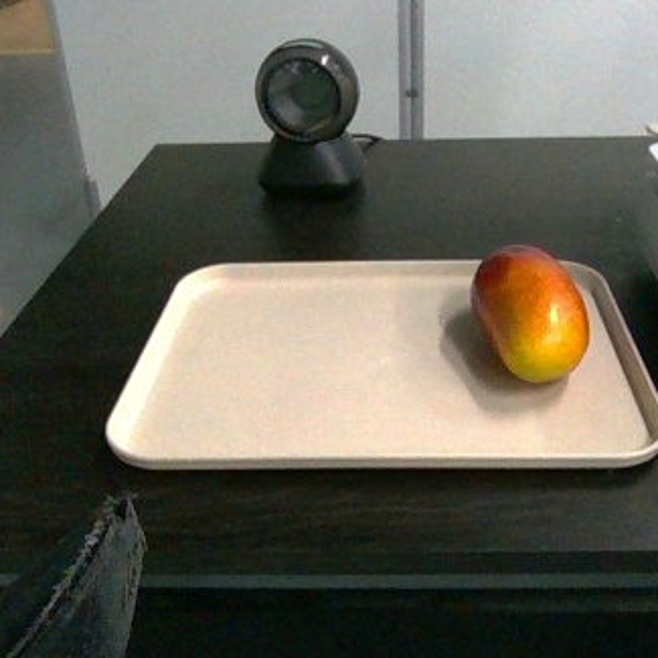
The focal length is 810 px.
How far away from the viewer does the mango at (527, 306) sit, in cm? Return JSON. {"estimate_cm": 45.8}
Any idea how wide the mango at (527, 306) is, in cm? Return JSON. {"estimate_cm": 6.0}
